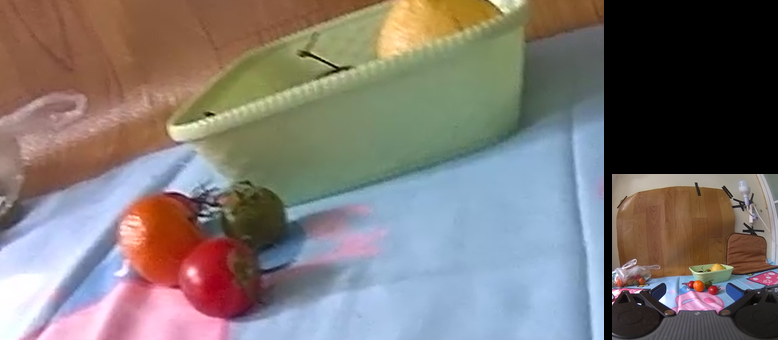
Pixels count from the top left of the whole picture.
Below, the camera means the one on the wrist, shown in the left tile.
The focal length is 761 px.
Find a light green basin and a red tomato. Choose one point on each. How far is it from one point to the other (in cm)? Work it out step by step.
Light green basin: pixel (370, 123), depth ≈ 31.7 cm
Red tomato: pixel (217, 276), depth ≈ 26.6 cm
Difference across the image ≈ 8.2 cm
Depth difference = 31.7 − 26.6 = 5.1 cm
Distance = √(difference across the image² + depth difference²) = √(8.2² + 5.1²) = 9.7 cm
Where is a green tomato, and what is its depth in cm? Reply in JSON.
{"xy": [253, 213], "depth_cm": 31.1}
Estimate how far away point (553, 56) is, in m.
0.408
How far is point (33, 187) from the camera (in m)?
0.579
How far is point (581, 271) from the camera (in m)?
0.215
